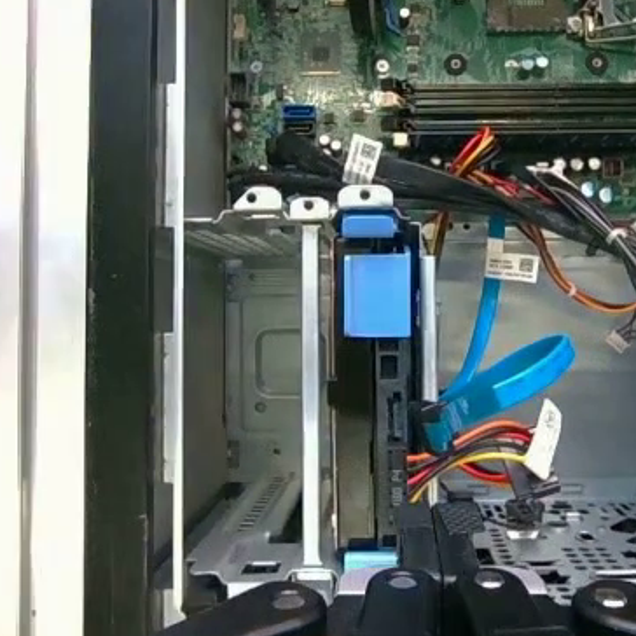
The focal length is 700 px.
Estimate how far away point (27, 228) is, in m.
0.382
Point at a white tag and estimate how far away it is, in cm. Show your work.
Position in the image: (551, 421)
Edge pixels: (536, 474), (552, 403)
Size in pixels = sqrt((552 - 536)^2 + (474 - 403)^2) = 73 px
True size ≈ 2.5 cm
Distance from the camera = focal length * true size / size in pixels = 700 * 2.5 / 73 = 24.0 cm
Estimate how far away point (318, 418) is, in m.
0.221
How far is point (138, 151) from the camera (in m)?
0.205
